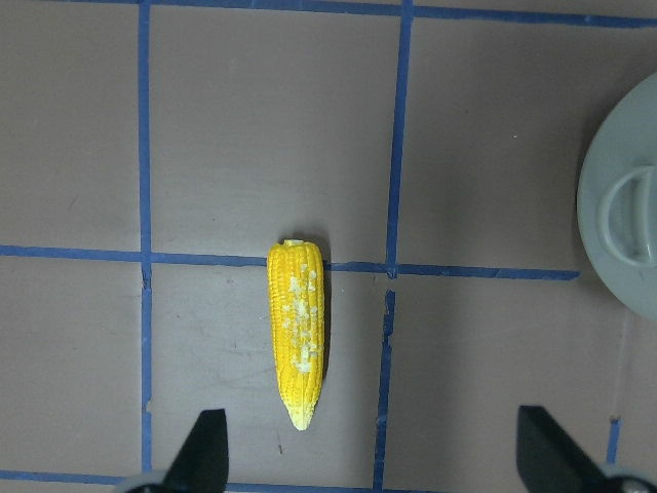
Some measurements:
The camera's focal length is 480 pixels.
Lengthwise, the corn comes in at around 18 cm.
The breadth of the corn is about 5 cm.
